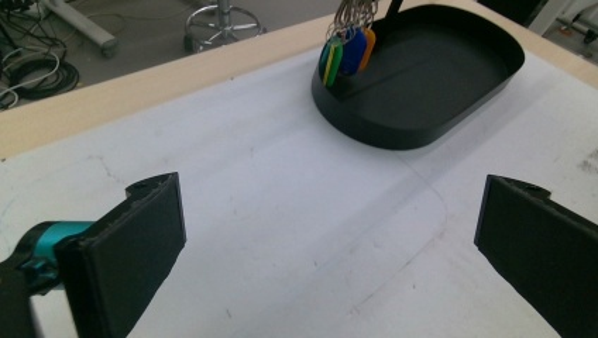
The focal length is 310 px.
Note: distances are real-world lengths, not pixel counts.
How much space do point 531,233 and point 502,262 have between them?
0.013 meters

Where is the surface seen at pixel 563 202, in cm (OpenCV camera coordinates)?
(24.1, 3.0, 27.7)

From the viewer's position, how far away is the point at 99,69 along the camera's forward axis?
1213 mm

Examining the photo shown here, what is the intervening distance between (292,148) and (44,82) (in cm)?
130.0

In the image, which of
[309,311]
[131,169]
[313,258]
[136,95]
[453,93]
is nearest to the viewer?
[309,311]

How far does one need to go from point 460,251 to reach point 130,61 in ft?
4.654

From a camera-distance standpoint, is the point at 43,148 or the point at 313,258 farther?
the point at 43,148

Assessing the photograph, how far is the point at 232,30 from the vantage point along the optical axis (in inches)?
50.25

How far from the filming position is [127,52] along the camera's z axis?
51.03 inches

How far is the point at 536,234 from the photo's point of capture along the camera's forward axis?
0.074 meters

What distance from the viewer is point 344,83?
1.096 feet

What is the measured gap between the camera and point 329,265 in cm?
21.6

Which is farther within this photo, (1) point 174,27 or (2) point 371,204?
(1) point 174,27

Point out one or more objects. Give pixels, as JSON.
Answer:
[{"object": "black oval tray", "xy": [450, 111]}]

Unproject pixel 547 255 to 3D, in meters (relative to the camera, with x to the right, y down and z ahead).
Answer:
(0.058, 0.020, 0.071)

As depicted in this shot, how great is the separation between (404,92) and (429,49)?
0.108 m

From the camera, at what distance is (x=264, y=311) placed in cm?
19.3

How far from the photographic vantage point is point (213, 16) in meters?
1.437
